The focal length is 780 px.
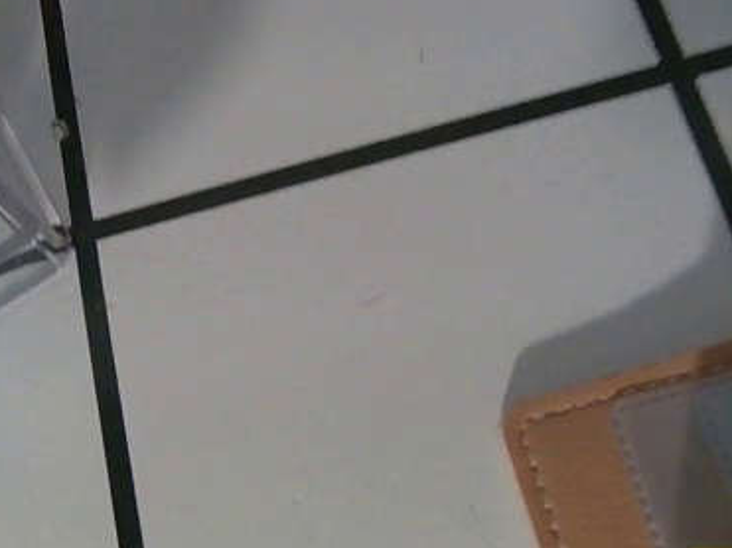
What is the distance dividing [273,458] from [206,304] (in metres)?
0.027

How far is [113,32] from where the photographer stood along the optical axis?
140 mm

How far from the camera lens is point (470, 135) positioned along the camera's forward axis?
12.9 cm

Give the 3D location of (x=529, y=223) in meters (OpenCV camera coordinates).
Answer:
(0.025, -0.008, 0.124)

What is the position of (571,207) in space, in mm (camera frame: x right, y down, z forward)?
(31, -10, 124)

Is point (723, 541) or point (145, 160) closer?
point (723, 541)

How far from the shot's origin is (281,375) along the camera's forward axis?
0.120 metres

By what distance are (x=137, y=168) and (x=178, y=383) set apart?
0.127 ft

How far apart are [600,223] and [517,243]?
13mm

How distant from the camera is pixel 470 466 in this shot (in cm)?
11.4

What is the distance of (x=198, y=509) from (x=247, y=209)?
48 mm

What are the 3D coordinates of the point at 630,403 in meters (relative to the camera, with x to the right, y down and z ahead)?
(0.036, 0.018, 0.112)

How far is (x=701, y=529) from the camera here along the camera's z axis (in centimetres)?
10.6

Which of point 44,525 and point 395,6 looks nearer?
point 44,525

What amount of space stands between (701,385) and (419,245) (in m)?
0.044

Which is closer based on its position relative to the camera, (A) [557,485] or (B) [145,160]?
(A) [557,485]

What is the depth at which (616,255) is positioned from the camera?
12.2 cm

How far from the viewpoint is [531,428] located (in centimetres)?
11.3

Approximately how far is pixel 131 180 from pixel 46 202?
1.6 centimetres

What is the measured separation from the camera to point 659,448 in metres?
0.110

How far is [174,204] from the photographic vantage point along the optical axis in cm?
12.9
